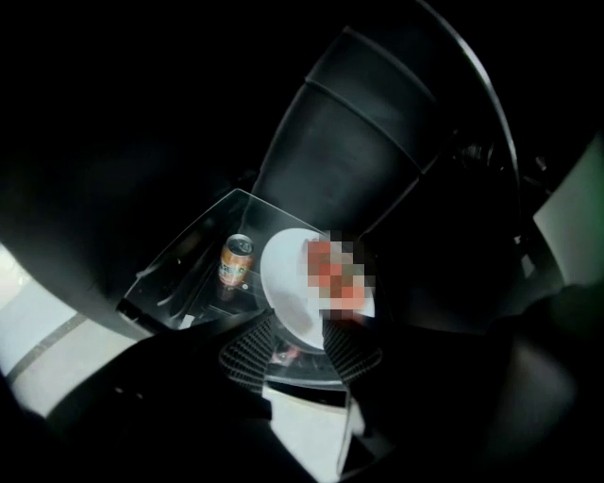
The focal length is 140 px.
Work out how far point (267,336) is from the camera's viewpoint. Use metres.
0.09 metres
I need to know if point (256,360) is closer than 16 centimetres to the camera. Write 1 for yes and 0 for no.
1
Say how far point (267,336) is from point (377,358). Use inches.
3 inches
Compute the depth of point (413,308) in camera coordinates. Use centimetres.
17 centimetres
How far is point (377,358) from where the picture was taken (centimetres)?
5 centimetres
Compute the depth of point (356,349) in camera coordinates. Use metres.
0.06 metres
